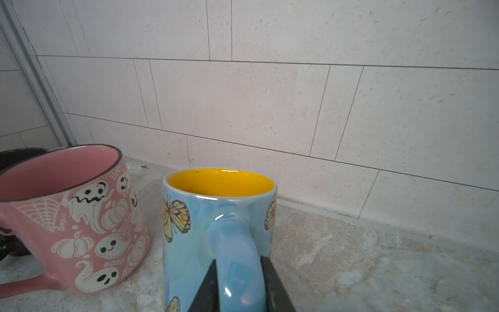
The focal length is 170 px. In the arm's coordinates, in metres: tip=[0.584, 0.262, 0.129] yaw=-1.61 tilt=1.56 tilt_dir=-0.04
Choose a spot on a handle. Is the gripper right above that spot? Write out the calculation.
Handle: pixel (231, 244)
Spot straight below the gripper: (238, 268)
Offset right in the image ~ -0.003 m
Offset up in the image ~ -0.006 m, after correcting for the viewing angle (in raw pixels, the point is above the landing spot)
Image right, in the arm's axes = (cos(yaw), sin(yaw)) = (cos(-1.61), sin(-1.61)) = (-0.039, -0.999)
Image up, in the arm's axes = (-sin(yaw), cos(yaw)) = (0.999, -0.039)
Move = offset right * image right + offset up * image up = -0.003 * (-0.039, -0.999) + (-0.006) * (0.999, -0.039) = (-0.006, 0.003) m
New position = tip + move = (0.584, 0.262) + (-0.006, 0.003) = (0.578, 0.265) m
Distance to move = sqrt((-0.006)**2 + 0.003**2) = 0.007 m
Lined up (within 0.02 m)? 0.007 < 0.02, so yes
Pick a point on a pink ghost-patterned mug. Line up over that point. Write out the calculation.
Pink ghost-patterned mug: pixel (70, 209)
Spot straight below the gripper: (238, 268)
Offset right in the image ~ -0.124 m
Offset up in the image ~ 0.042 m
Image right, in the arm's axes = (cos(yaw), sin(yaw)) = (cos(-1.61), sin(-1.61)) = (-0.039, -0.999)
Image up, in the arm's axes = (-sin(yaw), cos(yaw)) = (0.999, -0.039)
Move = offset right * image right + offset up * image up = -0.124 * (-0.039, -0.999) + 0.042 * (0.999, -0.039) = (0.047, 0.122) m
New position = tip + move = (0.584, 0.262) + (0.047, 0.122) = (0.631, 0.384) m
Distance to move = sqrt(0.047**2 + 0.122**2) = 0.131 m
Already lined up (within 0.02 m)? 0.131 >= 0.02, so no
